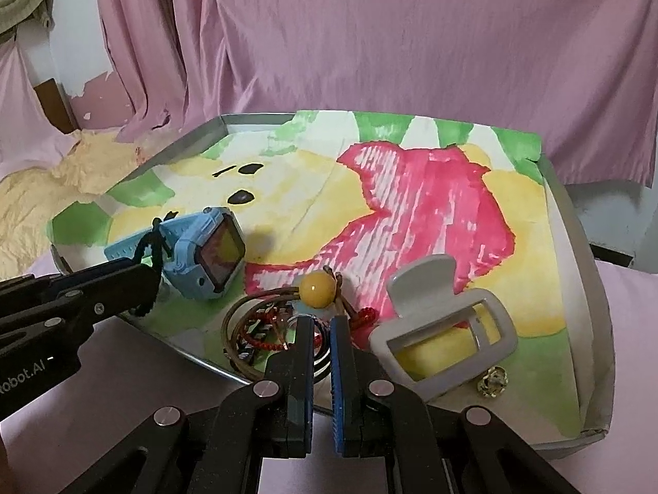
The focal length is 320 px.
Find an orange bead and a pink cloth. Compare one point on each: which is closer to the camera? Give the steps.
Orange bead: pixel (317, 287), depth ≈ 14.6 cm
Pink cloth: pixel (519, 13), depth ≈ 51.7 cm
Comparison: 14.6 < 51.7
Closer: orange bead
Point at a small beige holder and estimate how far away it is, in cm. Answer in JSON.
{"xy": [421, 291], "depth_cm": 12.4}
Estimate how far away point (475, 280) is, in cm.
16.7
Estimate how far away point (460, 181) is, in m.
0.232
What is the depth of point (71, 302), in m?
0.096
